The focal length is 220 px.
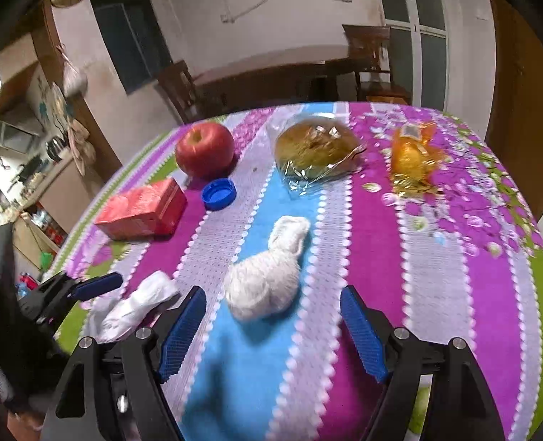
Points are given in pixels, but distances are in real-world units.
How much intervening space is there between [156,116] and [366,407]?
6.711 feet

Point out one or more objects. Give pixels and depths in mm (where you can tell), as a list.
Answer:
- green scrap [420, 411]
- rolled white sock [265, 278]: 126 mm

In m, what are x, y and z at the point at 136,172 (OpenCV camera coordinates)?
(-0.288, -0.106, 0.399)

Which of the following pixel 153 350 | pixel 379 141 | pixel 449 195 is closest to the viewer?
pixel 153 350

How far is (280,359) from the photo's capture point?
0.401ft

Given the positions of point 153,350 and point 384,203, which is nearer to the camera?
point 153,350

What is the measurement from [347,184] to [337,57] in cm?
100.5

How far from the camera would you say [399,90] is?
4.524 ft

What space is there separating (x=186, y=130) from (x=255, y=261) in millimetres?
473

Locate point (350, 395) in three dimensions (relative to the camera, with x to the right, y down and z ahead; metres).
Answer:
(0.048, 0.105, 0.095)

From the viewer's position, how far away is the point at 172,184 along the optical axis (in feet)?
0.772

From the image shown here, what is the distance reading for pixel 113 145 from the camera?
116.7 cm

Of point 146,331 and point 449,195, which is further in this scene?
point 449,195

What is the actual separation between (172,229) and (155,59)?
2.243 meters

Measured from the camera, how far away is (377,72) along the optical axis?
1.504 m

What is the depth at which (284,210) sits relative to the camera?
0.699 feet

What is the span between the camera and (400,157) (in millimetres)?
201

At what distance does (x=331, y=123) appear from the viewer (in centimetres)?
22.6
